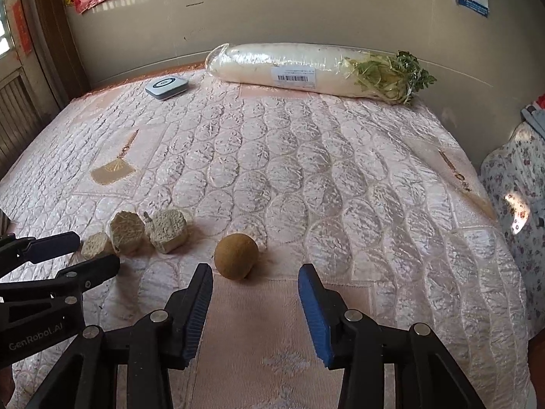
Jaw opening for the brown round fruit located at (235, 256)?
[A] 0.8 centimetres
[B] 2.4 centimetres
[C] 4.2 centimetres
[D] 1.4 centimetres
[B]
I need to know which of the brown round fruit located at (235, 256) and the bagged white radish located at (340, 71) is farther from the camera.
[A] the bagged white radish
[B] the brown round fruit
[A]
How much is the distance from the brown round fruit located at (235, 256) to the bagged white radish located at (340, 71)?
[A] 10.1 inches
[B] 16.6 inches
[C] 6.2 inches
[A]
